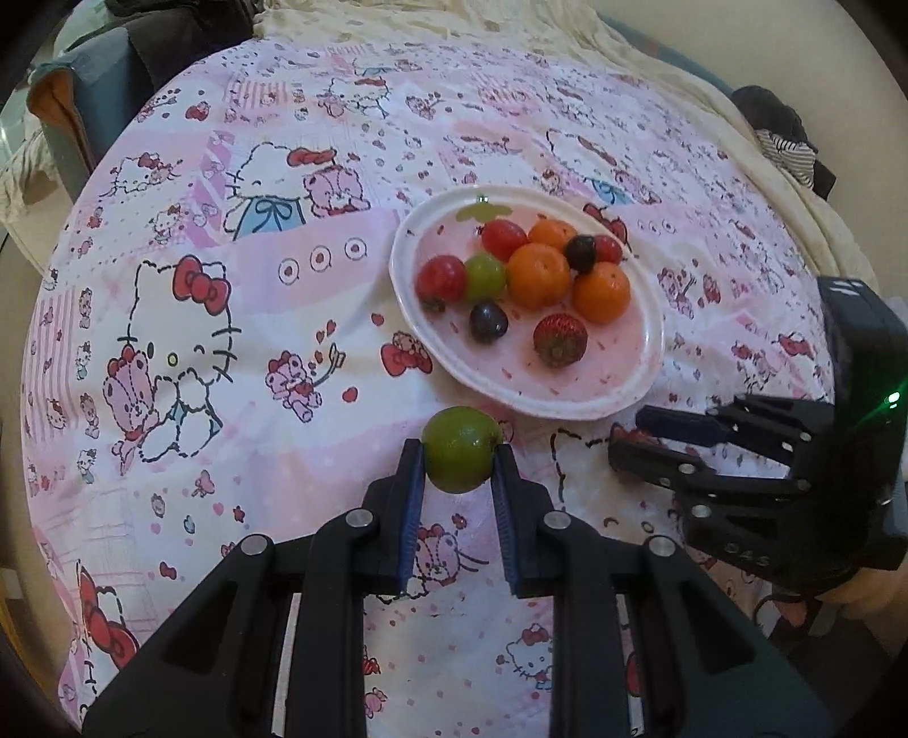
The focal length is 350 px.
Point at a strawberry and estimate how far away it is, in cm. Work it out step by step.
Pixel: (559, 336)
Edge pixels: (550, 315), (570, 363)
Apparent size = sqrt((570 - 550)**2 + (363 - 315)**2) = 52 px
Physical size ~ 3.2 cm
Depth = focal length * physical size / apparent size = 350 * 3.2 / 52 = 21.5 cm
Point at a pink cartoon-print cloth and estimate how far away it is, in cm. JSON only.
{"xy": [222, 347], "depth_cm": 16.6}
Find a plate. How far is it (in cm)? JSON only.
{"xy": [619, 367], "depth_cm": 21.8}
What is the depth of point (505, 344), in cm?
21.9
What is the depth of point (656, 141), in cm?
43.5
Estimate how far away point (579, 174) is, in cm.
31.5
